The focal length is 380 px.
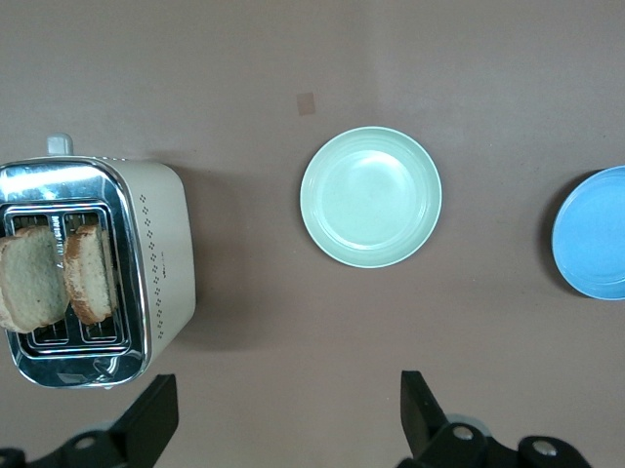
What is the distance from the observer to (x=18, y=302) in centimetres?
36.4

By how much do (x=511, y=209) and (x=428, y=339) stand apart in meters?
0.235

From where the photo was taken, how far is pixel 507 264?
22.51 inches

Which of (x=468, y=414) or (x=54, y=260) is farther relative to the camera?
(x=468, y=414)

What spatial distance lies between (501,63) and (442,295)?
34.4 cm

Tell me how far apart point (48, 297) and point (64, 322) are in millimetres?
31

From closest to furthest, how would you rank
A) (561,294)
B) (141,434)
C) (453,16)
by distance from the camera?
(141,434), (453,16), (561,294)

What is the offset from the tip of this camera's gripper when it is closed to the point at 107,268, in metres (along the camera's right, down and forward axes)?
(-0.205, -0.031, 0.225)

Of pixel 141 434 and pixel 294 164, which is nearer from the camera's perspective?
pixel 141 434

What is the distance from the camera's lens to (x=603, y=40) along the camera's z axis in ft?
1.703

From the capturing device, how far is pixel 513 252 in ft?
1.865

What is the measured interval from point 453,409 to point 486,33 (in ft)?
1.877

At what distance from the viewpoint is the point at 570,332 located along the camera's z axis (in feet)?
1.935

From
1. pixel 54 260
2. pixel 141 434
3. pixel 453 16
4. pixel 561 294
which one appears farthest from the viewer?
pixel 561 294

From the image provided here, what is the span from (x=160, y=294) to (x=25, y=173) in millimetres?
181

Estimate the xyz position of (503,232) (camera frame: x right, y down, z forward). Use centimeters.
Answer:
(28.1, -0.8, 56.4)

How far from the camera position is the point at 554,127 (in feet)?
1.764

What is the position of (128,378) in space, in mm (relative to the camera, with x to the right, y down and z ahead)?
(-206, 155, 414)

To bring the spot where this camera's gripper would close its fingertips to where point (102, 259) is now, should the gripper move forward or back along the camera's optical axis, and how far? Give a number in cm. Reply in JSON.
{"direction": "forward", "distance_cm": 22.0}

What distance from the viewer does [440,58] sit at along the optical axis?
523 millimetres

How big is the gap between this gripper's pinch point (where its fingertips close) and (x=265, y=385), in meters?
0.482

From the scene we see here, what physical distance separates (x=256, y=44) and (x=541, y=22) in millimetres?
393

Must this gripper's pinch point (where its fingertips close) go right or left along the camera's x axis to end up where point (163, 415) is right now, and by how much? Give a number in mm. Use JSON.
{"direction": "left", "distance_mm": 45}

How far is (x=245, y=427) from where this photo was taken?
621mm

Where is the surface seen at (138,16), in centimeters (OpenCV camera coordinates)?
(-24.4, -30.6, 51.5)

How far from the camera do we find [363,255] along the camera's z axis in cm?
55.6

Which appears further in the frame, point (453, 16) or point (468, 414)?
point (468, 414)
